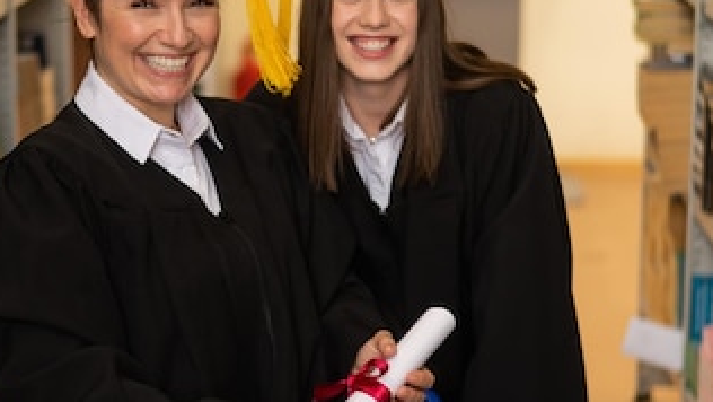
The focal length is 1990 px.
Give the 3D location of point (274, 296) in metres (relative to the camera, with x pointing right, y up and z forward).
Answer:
(-0.11, -0.13, 2.76)

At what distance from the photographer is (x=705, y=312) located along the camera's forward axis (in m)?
4.74

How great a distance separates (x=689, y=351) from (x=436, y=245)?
5.68 feet

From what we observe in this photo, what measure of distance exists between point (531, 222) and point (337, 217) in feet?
1.22

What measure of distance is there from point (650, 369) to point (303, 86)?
101 inches

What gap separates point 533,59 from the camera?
876 centimetres

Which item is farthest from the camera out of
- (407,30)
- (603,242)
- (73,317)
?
(603,242)

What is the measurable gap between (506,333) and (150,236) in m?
0.77

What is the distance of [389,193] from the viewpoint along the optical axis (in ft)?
10.7

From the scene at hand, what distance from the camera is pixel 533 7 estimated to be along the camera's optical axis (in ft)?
28.5

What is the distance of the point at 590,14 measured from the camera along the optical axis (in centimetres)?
869

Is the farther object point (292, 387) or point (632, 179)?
point (632, 179)

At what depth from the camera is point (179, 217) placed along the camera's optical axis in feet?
8.89

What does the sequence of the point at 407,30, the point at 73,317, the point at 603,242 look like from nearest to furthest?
the point at 73,317 → the point at 407,30 → the point at 603,242

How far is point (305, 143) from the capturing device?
3.20m

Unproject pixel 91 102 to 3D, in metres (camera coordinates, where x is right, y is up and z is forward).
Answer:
(-0.37, 0.14, 2.76)

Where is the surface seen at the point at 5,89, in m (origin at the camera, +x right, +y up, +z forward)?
(-0.86, 0.28, 4.87)

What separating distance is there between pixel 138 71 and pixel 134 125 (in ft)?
0.25

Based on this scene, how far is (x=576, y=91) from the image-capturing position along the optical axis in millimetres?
8762

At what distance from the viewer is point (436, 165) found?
3.21 meters

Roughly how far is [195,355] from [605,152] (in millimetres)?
6332

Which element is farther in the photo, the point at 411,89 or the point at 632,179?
the point at 632,179

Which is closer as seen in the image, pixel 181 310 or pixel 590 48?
pixel 181 310
